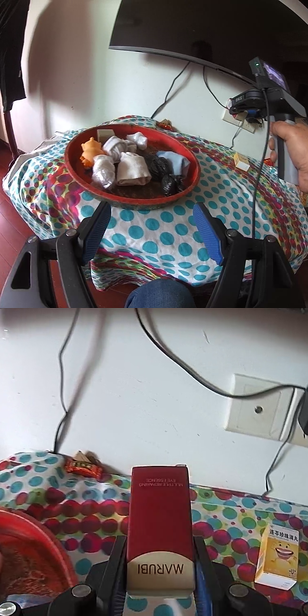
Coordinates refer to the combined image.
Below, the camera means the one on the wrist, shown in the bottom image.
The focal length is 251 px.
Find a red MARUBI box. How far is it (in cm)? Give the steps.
Pixel: (160, 525)
Edge pixels: (127, 531), (192, 530)
Size in the image = √((192 − 127)² + (531 − 530)²) = 65 px
True size ≈ 2.8 cm
Depth = focal length × true size / size in the image = 251 × 2.8 / 65 = 10.8 cm
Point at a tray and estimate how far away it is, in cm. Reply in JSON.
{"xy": [30, 533], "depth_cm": 31.5}
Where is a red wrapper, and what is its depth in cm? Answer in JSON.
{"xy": [83, 466], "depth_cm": 43.1}
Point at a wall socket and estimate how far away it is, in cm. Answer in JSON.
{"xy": [278, 411], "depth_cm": 31.1}
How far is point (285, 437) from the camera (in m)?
0.33
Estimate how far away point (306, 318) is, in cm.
22.6
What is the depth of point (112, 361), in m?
0.33
